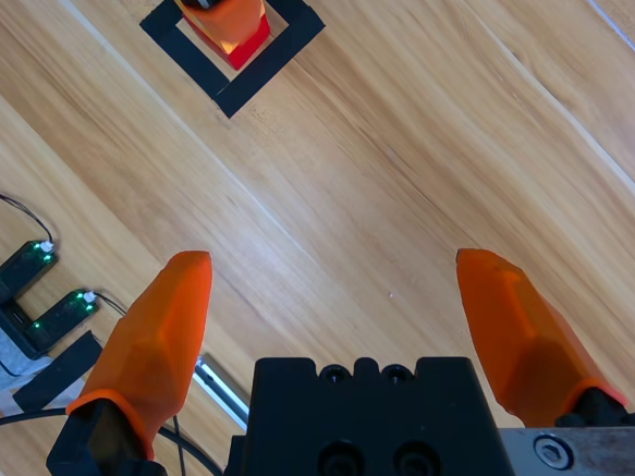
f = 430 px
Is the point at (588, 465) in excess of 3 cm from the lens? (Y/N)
Y
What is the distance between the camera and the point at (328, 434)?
7 cm
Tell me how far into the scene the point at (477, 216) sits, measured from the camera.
33 cm
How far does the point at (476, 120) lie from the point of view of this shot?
33 cm
